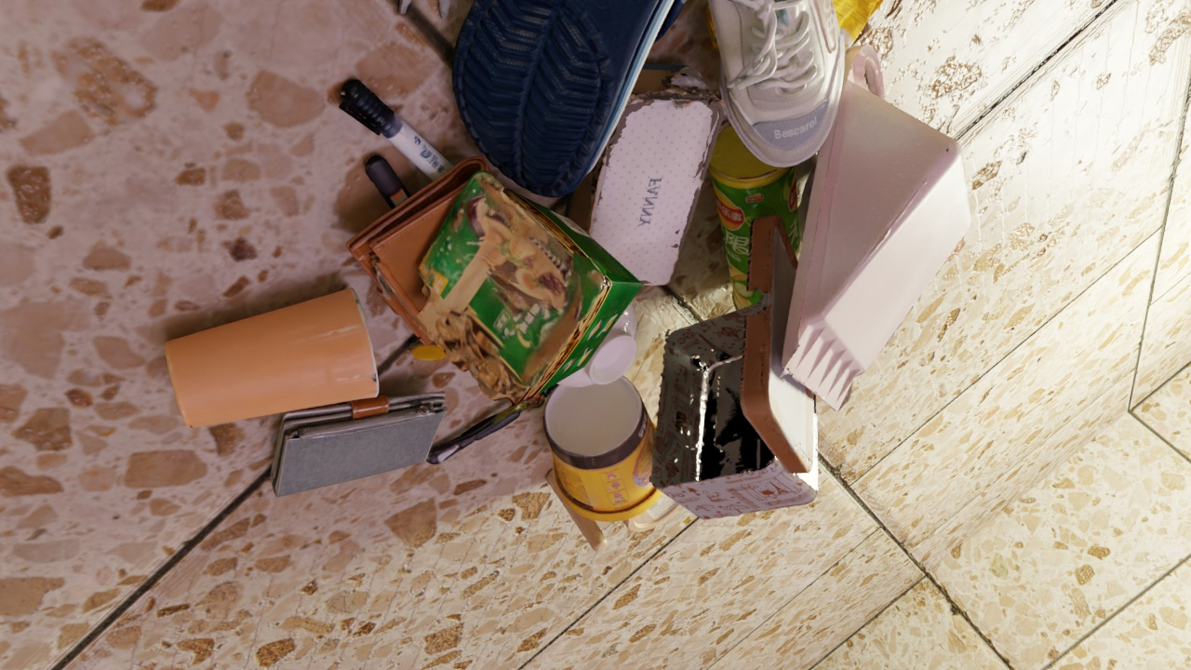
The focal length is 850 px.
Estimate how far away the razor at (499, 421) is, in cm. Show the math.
Edges: (426, 459), (555, 388)
Actual size parallel to the image plane: about 13.5 cm
Apparent size = sqrt((555 - 426)^2 + (459 - 388)^2) = 147 px
Distance from the camera = focal length * actual size / apparent size = 850 * 13.5 / 147 = 78.1 cm
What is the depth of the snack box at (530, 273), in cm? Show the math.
Edges: (431, 242), (593, 357)
Actual size parallel to the image plane: about 13.2 cm
Apparent size = sqrt((593 - 431)^2 + (357 - 242)^2) = 199 px
Distance from the camera = focal length * actual size / apparent size = 850 * 13.2 / 199 = 56.4 cm
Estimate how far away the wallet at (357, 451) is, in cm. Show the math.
Edges: (272, 456), (442, 418)
Actual size parallel to the image plane: about 14.2 cm
Apparent size = sqrt((442 - 272)^2 + (456 - 418)^2) = 174 px
Distance from the camera = focal length * actual size / apparent size = 850 * 14.2 / 174 = 69.4 cm
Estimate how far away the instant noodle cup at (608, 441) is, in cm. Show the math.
Edges: (619, 379), (618, 520)
Actual size parallel to the image plane: about 13.5 cm
Apparent size = sqrt((619 - 618)^2 + (520 - 379)^2) = 141 px
Distance from the camera = focal length * actual size / apparent size = 850 * 13.5 / 141 = 81.4 cm
